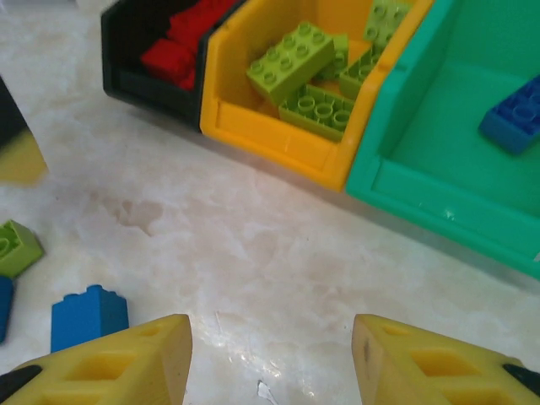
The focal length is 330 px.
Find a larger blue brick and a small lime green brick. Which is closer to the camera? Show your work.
Larger blue brick: pixel (94, 314), depth ≈ 19.6 cm
Small lime green brick: pixel (21, 251), depth ≈ 24.3 cm
Comparison: 19.6 < 24.3
Closer: larger blue brick
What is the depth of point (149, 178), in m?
0.282
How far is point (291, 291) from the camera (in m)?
0.214
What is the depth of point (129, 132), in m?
0.314
